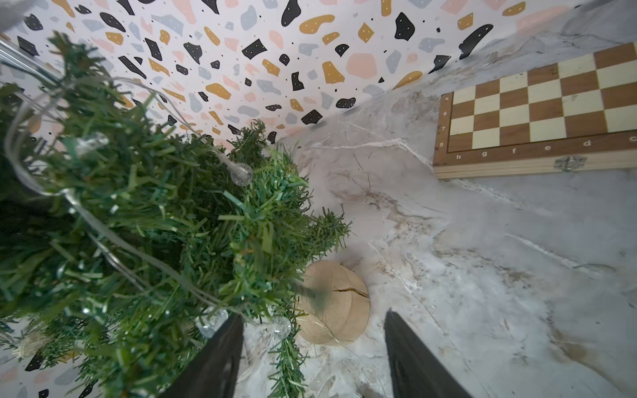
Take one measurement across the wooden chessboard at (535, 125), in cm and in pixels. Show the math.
Physical size ≈ 12.2 cm
Opposite edges: (532, 69), (539, 172)
Size in the image = √((539 − 532)² + (172 − 69)²) = 103 px
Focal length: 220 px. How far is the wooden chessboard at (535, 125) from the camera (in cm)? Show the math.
Distance = focal length × physical size / size in the image = 220 × 12.2 / 103 = 26.1 cm
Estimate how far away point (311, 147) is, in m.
0.532
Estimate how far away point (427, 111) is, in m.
0.373
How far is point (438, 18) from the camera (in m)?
0.362
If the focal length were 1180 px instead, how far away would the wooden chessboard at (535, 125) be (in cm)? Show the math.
Distance = focal length × physical size / size in the image = 1180 × 12.2 / 103 = 139.8 cm
